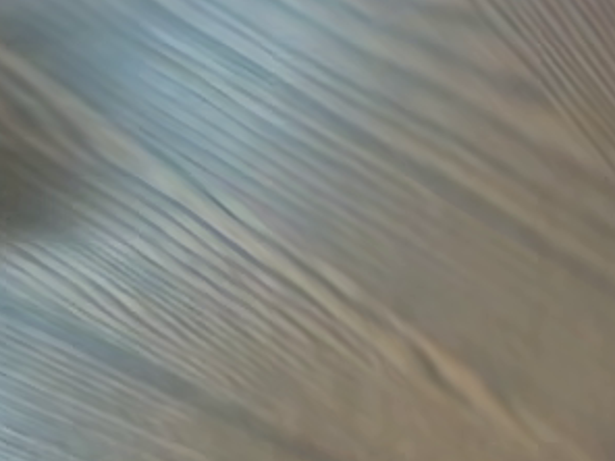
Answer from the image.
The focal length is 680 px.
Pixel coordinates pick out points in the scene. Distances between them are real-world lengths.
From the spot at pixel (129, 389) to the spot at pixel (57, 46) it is 13.1 cm.
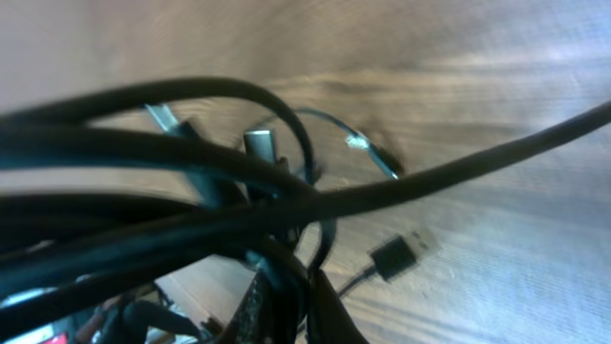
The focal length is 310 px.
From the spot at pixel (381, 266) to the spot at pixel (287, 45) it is 19.3 cm.
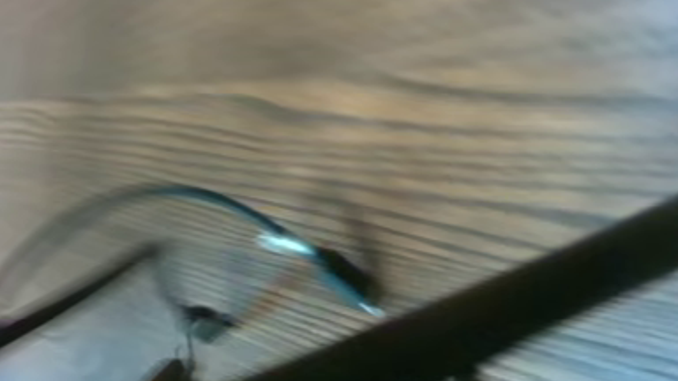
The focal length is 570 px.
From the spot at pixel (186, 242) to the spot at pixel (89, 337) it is 14.8 cm.
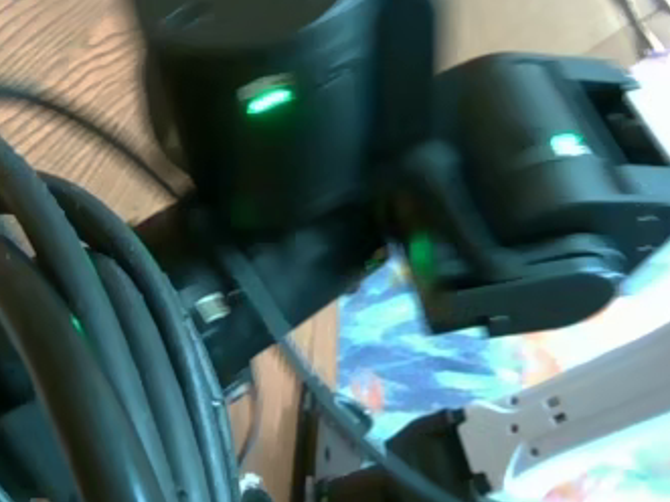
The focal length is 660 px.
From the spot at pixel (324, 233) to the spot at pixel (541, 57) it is 9.6 cm.
